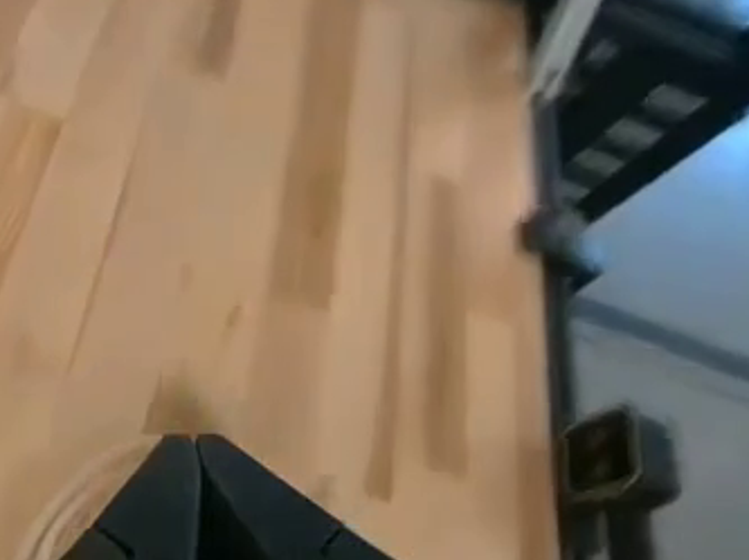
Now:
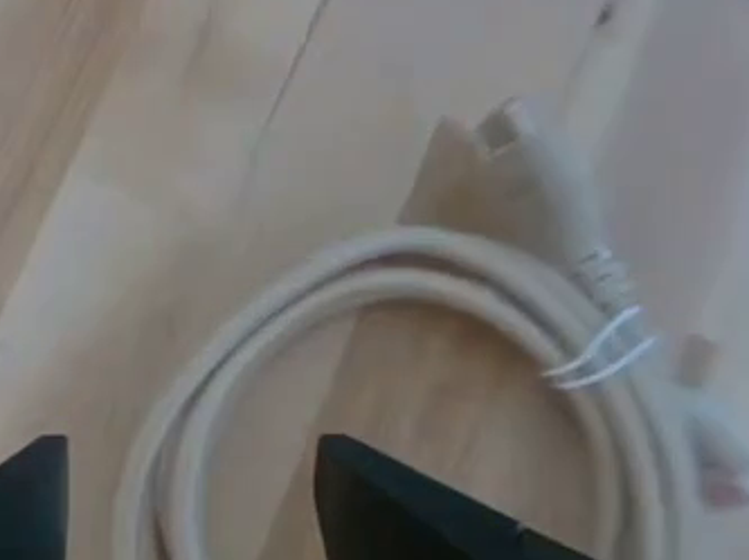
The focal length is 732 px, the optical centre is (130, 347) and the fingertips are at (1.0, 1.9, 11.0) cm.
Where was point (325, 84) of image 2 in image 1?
[91, 365]
